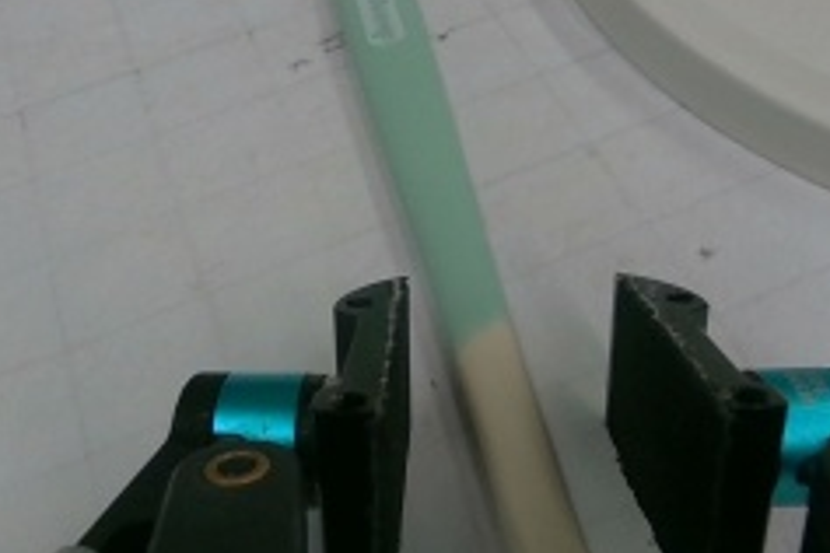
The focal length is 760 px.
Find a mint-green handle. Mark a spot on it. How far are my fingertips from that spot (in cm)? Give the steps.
Where the fingertips would meet: pixel (493, 358), depth ≈ 11.2 cm
Mint-green handle: pixel (386, 36), depth ≈ 14.6 cm
Forward = object depth - fingertip depth = 14.6 - 11.2 = 3.4 cm
Right of the fingertips ≈ -1.8 cm
Down from the fingertips ≈ -6.0 cm
Total distance = sqrt(forward^2 + right^2 + down^2) = sqrt(3.4^2 + (-1.8)^2 + (-6.0)^2) = 7.1 cm
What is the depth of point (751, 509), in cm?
7.0
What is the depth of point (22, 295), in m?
0.128
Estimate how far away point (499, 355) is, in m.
0.111
